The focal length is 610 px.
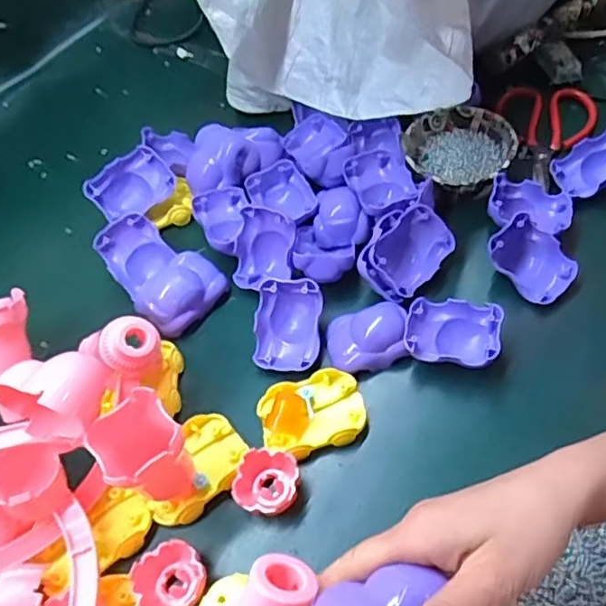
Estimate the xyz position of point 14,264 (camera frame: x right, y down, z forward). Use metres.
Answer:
(-0.301, -0.041, 0.700)

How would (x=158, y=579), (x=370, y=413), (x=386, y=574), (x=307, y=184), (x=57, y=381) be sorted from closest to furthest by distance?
(x=386, y=574) < (x=57, y=381) < (x=158, y=579) < (x=370, y=413) < (x=307, y=184)

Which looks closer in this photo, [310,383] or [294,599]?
[294,599]

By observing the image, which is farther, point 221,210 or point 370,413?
point 221,210

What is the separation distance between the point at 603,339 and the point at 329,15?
433 millimetres

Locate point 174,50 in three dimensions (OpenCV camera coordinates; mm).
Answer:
(-171, -349, 878)

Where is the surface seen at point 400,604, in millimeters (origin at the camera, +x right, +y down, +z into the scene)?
(48, 147, 290)

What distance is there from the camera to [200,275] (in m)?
0.594

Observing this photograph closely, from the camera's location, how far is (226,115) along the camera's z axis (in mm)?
770

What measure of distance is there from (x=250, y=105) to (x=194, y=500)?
1.569 feet

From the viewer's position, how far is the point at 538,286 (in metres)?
0.537

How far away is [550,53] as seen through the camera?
2.329ft

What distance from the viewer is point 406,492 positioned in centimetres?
46.7

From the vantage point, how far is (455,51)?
0.490m

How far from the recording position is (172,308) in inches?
22.58

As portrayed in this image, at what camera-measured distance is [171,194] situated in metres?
0.678

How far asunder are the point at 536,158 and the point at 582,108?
0.410 feet

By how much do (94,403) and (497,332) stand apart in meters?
0.306

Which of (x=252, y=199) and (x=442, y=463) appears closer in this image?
(x=442, y=463)

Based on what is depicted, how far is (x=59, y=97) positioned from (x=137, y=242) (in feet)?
1.161

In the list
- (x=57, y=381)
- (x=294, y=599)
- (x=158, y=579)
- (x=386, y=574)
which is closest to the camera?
(x=294, y=599)

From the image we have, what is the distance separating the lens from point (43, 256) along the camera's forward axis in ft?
2.283

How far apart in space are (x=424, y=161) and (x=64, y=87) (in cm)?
52.1
